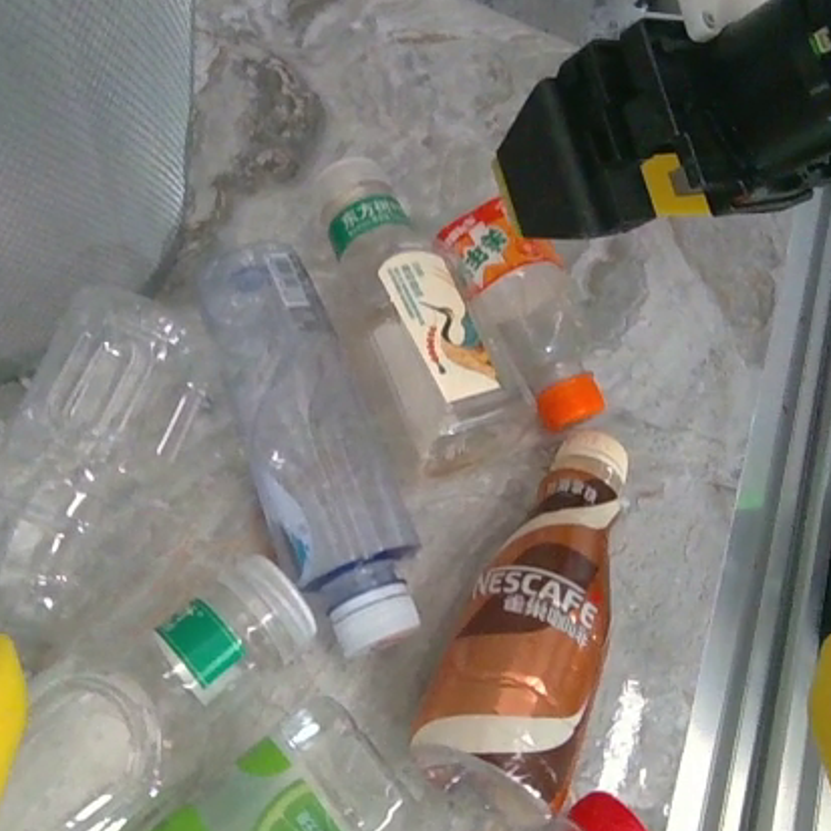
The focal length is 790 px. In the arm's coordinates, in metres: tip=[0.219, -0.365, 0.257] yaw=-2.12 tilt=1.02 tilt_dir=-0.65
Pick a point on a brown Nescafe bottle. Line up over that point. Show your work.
Brown Nescafe bottle: at (546, 634)
Going straight down, the gripper lands at: (319, 803)
Gap right in the picture ≈ 0.077 m
Gap up in the picture ≈ 0.056 m
Picture right, in the arm's axes = (cos(yaw), sin(yaw)) = (cos(-2.12), sin(-2.12)) = (-0.522, -0.853)
Picture up, in the arm's axes = (-sin(yaw), cos(yaw)) = (0.853, -0.522)
Move = gap right * picture right + gap up * picture up = 0.077 * (-0.522, -0.853) + 0.056 * (0.853, -0.522) = (0.008, -0.095) m
Target = tip + move = (0.219, -0.365) + (0.008, -0.095) = (0.227, -0.460) m
Distance to move = sqrt(0.008^2 + (-0.095)^2) = 0.095 m
Already lined up (within 0.02 m)? 0.095 >= 0.02, so no
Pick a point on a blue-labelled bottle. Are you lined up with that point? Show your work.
Blue-labelled bottle: at (314, 445)
Going straight down, the gripper lands at: (319, 803)
Gap right in the picture ≈ -0.009 m
Gap up in the picture ≈ 0.132 m
Picture right, in the arm's axes = (cos(yaw), sin(yaw)) = (cos(-2.12), sin(-2.12)) = (-0.522, -0.853)
Picture up, in the arm's axes = (-sin(yaw), cos(yaw)) = (0.853, -0.522)
Move = gap right * picture right + gap up * picture up = -0.009 * (-0.522, -0.853) + 0.132 * (0.853, -0.522) = (0.117, -0.061) m
Target = tip + move = (0.219, -0.365) + (0.117, -0.061) = (0.336, -0.426) m
Distance to move = sqrt(0.117^2 + (-0.061)^2) = 0.132 m
Lined up (within 0.02 m)? 0.132 >= 0.02, so no
